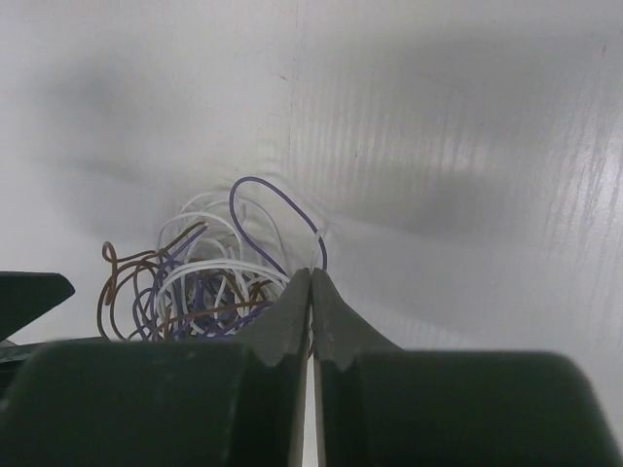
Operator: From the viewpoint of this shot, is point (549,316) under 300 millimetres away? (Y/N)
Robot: Y.
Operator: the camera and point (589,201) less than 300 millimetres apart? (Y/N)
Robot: Y.
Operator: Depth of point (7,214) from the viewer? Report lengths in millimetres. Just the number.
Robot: 295
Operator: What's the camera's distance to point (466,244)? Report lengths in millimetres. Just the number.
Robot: 149
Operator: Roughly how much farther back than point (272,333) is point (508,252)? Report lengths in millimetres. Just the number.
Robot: 58
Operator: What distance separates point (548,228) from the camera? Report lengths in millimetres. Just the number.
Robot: 135
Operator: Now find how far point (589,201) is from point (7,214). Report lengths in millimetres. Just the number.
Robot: 375
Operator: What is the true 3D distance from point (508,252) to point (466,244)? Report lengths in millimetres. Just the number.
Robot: 15
